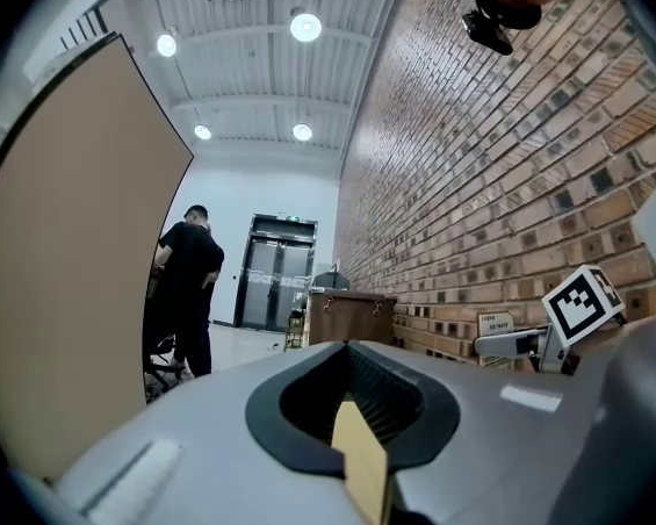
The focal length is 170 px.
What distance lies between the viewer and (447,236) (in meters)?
0.603

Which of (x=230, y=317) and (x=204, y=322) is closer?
(x=204, y=322)

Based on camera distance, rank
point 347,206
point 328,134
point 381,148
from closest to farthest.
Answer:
1. point 381,148
2. point 347,206
3. point 328,134

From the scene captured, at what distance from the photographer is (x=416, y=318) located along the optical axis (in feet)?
2.460

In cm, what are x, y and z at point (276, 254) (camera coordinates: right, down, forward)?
(-138.8, -20.3, 468.3)

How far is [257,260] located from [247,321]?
5.294 ft

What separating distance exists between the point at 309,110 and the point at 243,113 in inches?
76.78

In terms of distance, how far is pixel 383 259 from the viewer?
1241 mm

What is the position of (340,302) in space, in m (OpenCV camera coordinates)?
(0.054, 0.176, 0.751)

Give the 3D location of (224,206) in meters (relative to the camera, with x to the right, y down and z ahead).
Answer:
(-3.017, -1.614, 4.609)

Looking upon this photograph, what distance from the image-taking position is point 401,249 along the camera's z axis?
98.9 centimetres

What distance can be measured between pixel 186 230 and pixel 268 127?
207.18 inches

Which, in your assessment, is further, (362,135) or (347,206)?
(347,206)

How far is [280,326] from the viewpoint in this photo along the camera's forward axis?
14.310ft

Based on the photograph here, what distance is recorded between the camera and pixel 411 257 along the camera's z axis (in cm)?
86.5

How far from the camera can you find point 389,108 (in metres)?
1.338

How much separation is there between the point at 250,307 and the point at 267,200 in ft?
9.846

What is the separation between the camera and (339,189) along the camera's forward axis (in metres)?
5.096

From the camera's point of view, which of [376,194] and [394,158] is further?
[376,194]

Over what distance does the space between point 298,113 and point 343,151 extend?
1737mm

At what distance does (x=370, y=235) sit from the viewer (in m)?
1.618

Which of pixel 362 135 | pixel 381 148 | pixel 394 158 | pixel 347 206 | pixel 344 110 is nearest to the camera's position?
pixel 394 158

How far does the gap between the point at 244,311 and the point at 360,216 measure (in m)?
3.893
